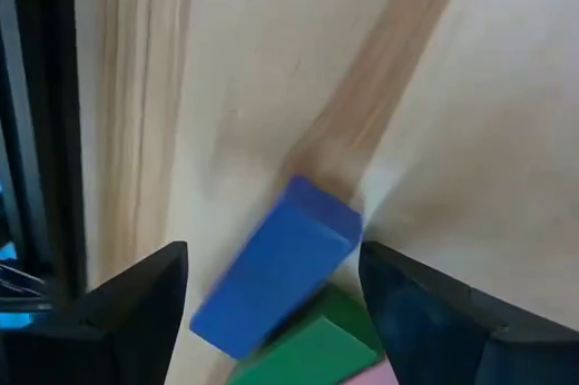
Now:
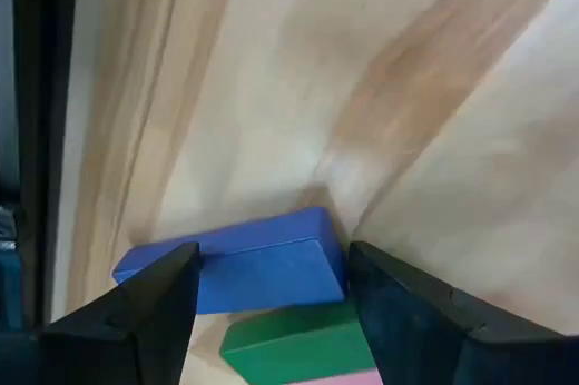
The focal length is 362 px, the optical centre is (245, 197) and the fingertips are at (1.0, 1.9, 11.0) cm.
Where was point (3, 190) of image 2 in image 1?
[41, 262]
